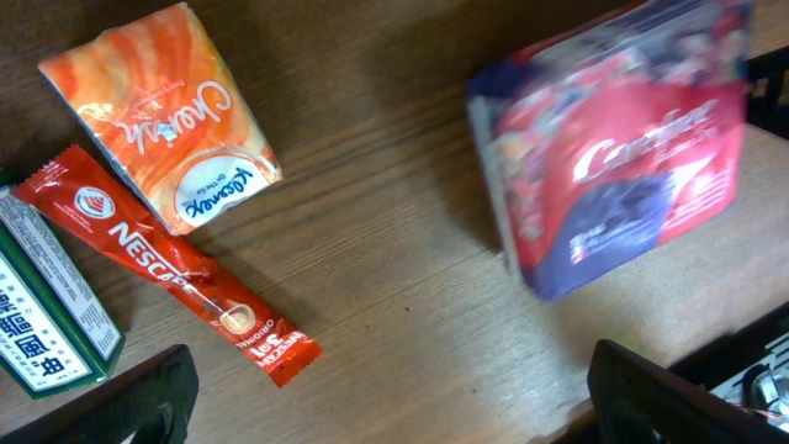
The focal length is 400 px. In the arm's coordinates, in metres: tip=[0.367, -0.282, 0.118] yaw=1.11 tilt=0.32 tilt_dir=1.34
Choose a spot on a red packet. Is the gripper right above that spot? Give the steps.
Red packet: pixel (72, 190)
Where the gripper would land: (319, 199)
Error right in the picture ≈ -0.099 m
Error up in the picture ≈ 0.018 m
Picture right, in the arm's axes = (cos(yaw), sin(yaw)) = (cos(1.11), sin(1.11)) = (0.445, 0.896)
Picture up, in the arm's axes = (-sin(yaw), cos(yaw)) = (-0.896, 0.445)
Move = error right × picture right + error up × picture up = -0.099 × (0.445, 0.896) + 0.018 × (-0.896, 0.445) = (-0.060, -0.081) m
New position = tip + move = (0.367, -0.282) + (-0.060, -0.081) = (0.307, -0.363) m
Length of the move = √((-0.060)² + (-0.081)²) = 0.101 m
Lined up (within 0.02 m)? 0.101 ≥ 0.02, so no
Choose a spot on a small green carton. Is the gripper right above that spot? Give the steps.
Small green carton: pixel (62, 337)
Where the gripper would land: (319, 199)
Error right in the picture ≈ -0.112 m
Error up in the picture ≈ -0.041 m
Picture right, in the arm's axes = (cos(yaw), sin(yaw)) = (cos(1.11), sin(1.11)) = (0.445, 0.896)
Picture up, in the arm's axes = (-sin(yaw), cos(yaw)) = (-0.896, 0.445)
Move = error right × picture right + error up × picture up = -0.112 × (0.445, 0.896) + (-0.041) × (-0.896, 0.445) = (-0.013, -0.119) m
New position = tip + move = (0.367, -0.282) + (-0.013, -0.119) = (0.354, -0.401) m
Length of the move = √((-0.013)² + (-0.119)²) = 0.120 m
Lined up (within 0.02 m)? 0.120 ≥ 0.02, so no
